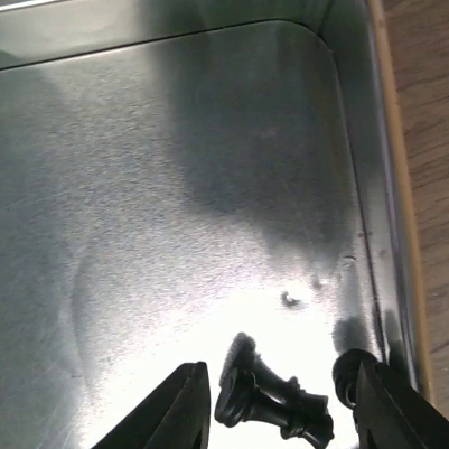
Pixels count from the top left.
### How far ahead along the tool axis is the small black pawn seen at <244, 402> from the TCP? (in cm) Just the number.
3.3

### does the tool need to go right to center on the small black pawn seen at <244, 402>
No

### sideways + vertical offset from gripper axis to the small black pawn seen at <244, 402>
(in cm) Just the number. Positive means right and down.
-1.2, 3.9

